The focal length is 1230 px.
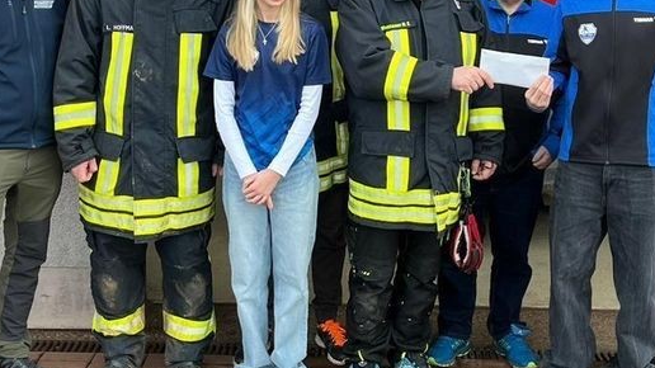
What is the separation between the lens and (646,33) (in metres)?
4.31

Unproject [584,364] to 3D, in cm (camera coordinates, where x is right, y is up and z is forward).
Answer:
(98, -69, 470)

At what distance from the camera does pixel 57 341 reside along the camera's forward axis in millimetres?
5393

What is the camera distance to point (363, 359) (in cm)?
475

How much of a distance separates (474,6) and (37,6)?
162 centimetres

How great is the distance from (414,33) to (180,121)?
92cm

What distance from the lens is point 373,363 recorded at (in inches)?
188

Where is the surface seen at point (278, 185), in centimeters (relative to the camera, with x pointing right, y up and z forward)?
(-18, -1, 454)

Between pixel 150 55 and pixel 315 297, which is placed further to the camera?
pixel 315 297

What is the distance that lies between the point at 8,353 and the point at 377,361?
4.75 feet

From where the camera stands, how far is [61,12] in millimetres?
4589

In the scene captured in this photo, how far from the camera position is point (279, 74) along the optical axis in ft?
14.5

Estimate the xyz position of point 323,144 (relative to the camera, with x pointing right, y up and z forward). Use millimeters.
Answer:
(-17, 160, 4883)

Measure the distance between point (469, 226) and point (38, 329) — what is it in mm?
2034

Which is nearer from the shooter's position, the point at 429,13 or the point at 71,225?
the point at 429,13

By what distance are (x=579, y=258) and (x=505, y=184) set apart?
47cm

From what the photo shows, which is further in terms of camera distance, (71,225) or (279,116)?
(71,225)

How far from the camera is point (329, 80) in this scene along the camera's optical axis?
14.7 feet

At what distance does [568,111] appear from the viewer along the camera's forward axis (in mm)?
4559

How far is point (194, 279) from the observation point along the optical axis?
480 centimetres

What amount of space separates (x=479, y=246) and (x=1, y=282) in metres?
1.87
